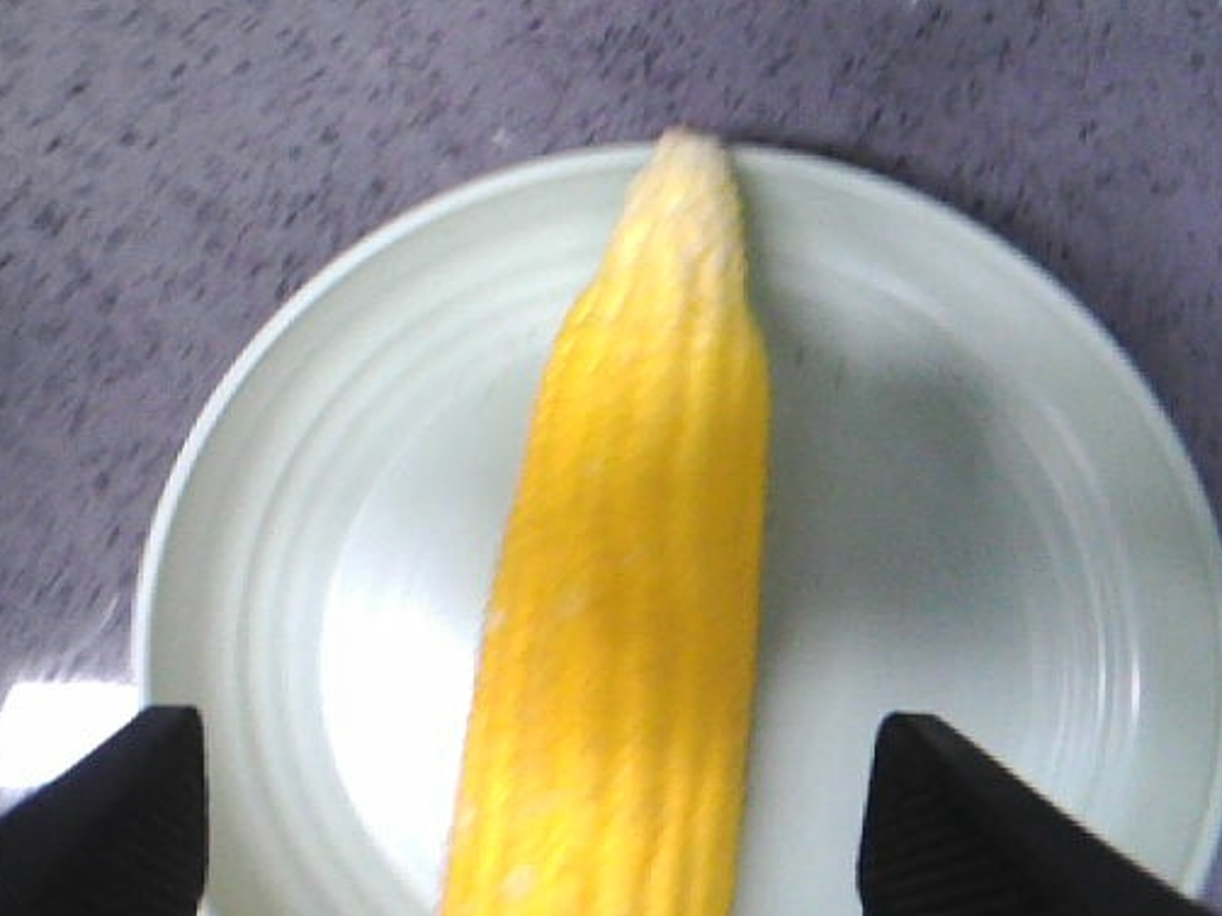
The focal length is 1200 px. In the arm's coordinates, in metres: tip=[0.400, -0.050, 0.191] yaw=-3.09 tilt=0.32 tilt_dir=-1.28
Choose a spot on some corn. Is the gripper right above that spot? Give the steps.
Corn: pixel (603, 771)
Going straight down, the gripper lands at: (588, 652)
Error right in the image ≈ 0.003 m
Error up in the image ≈ -0.019 m
Image right, in the arm's axes = (cos(yaw), sin(yaw)) = (cos(-3.09), sin(-3.09)) = (-0.999, -0.052)
Image up, in the arm's axes = (-sin(yaw), cos(yaw)) = (0.052, -0.999)
Move = error right × image right + error up × image up = 0.003 × (-0.999, -0.052) + (-0.019) × (0.052, -0.999) = (-0.004, 0.019) m
Target = tip + move = (0.400, -0.050) + (-0.004, 0.019) = (0.396, -0.031) m
Length of the move = √((-0.004)² + 0.019²) = 0.019 m
Lined up (within 0.02 m)? 0.019 < 0.02, so yes
